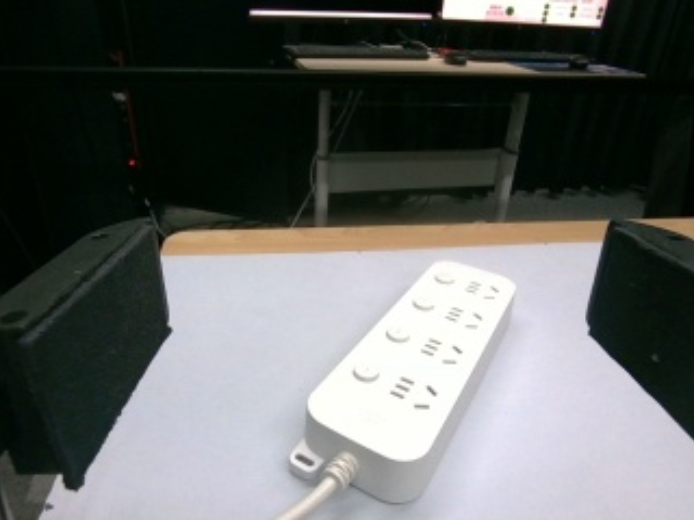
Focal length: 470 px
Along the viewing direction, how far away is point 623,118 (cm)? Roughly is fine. Around 263 cm
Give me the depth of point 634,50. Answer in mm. Around 2427 mm
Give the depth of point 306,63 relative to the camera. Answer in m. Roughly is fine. Around 1.30 m
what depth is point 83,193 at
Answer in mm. Around 1315 mm
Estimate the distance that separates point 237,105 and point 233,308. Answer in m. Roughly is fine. Around 1.67 m
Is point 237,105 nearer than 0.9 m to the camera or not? No
